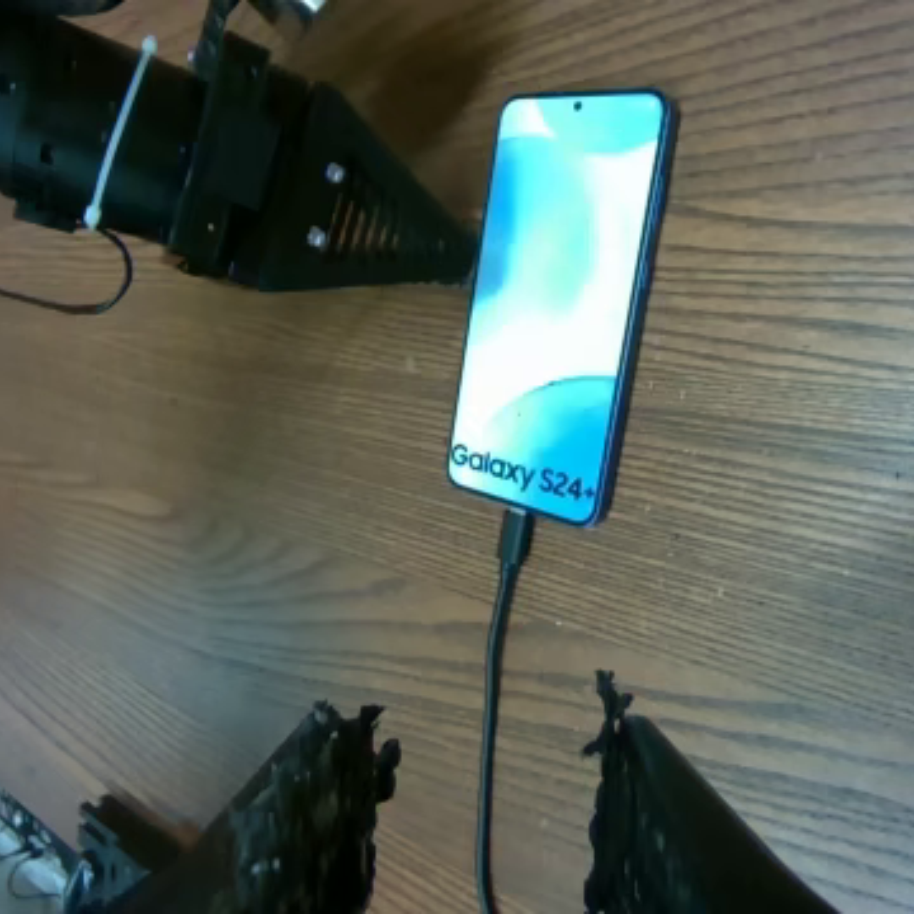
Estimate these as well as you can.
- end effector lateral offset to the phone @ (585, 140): Right: 3.1 cm
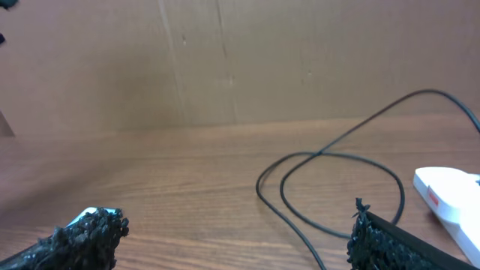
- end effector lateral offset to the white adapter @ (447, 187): Right: 22.8 cm
